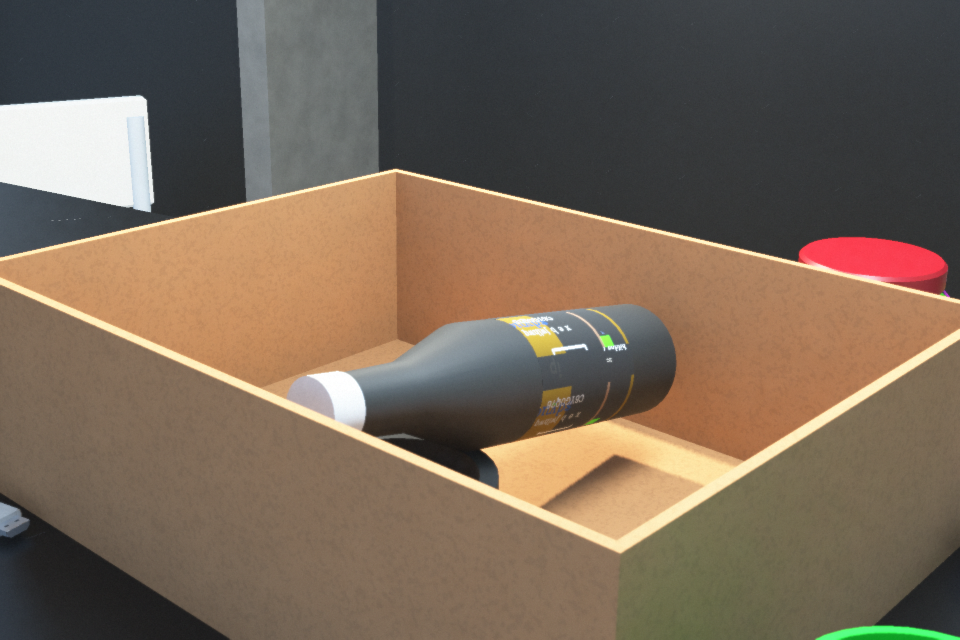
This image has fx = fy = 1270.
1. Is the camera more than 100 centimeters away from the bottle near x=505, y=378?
No.
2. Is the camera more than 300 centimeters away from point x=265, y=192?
No.
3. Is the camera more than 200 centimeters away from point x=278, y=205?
No.
